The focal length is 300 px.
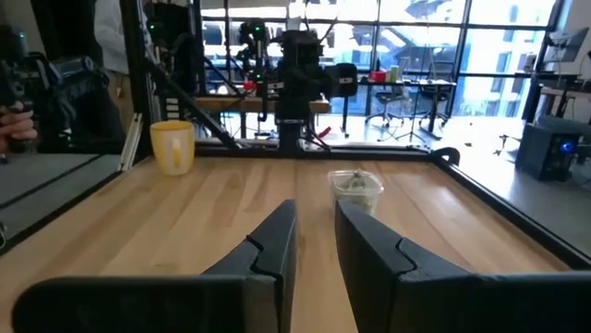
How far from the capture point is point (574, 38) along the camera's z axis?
3.164m

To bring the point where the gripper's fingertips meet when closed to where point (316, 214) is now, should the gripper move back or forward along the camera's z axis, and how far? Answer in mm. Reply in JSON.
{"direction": "forward", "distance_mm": 391}

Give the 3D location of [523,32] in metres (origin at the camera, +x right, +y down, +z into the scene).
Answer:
(3.041, -1.745, 3.956)

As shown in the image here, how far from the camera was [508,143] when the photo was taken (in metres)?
3.606

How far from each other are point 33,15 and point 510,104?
18.278 feet

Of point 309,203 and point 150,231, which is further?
point 309,203

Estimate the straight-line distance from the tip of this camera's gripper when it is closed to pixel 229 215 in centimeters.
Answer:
40.0

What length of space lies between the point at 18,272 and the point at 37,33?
3.423 metres

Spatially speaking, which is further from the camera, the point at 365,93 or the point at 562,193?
the point at 365,93

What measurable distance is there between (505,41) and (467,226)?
4.704 metres

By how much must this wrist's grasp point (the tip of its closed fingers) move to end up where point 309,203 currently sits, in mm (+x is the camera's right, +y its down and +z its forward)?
(18, 49, 428)

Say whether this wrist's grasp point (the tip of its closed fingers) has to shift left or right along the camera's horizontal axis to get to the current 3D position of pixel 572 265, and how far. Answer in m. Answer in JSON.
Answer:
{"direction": "right", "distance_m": 0.341}

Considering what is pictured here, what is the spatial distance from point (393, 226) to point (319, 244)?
0.132 m

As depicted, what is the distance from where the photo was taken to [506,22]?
3.945 metres

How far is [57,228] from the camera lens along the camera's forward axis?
0.435 m

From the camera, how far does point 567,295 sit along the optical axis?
0.036 meters

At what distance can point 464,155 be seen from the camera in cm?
349.7

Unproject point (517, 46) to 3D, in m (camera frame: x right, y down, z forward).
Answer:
(3.004, -1.581, 4.005)

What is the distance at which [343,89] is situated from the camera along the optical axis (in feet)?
1.947

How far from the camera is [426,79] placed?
4.208 meters

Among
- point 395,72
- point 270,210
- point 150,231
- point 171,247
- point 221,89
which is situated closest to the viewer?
point 171,247

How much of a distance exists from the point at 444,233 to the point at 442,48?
14.511 ft

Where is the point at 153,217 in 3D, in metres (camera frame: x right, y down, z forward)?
(-0.221, 0.084, 0.474)

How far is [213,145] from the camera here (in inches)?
30.85

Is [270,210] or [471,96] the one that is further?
[471,96]

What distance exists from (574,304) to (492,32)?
5.079 metres

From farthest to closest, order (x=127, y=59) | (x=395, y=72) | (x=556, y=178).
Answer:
(x=395, y=72)
(x=556, y=178)
(x=127, y=59)
